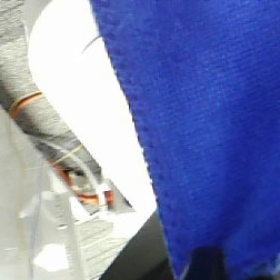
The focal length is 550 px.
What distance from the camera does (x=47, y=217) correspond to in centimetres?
103.4

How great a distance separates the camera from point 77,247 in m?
1.15

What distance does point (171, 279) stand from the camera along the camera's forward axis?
0.25m

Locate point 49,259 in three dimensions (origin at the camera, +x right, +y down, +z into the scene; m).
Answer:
(-0.151, 0.203, 0.969)

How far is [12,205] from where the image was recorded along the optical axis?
2.973 feet

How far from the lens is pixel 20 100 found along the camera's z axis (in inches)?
44.04

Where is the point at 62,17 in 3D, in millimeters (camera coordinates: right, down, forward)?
(-47, -76, 355)

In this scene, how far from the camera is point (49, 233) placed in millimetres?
1013

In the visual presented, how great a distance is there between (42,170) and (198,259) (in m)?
1.03

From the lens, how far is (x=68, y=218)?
115.6 centimetres

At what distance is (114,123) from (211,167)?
0.953 feet

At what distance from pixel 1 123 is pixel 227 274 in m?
0.93

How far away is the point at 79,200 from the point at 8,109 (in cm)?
27.1

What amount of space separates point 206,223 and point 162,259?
0.441 feet

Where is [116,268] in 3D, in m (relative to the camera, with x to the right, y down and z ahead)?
(-0.011, 0.061, 0.263)

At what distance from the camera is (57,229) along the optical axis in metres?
1.06

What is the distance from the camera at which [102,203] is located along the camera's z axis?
50.58 inches
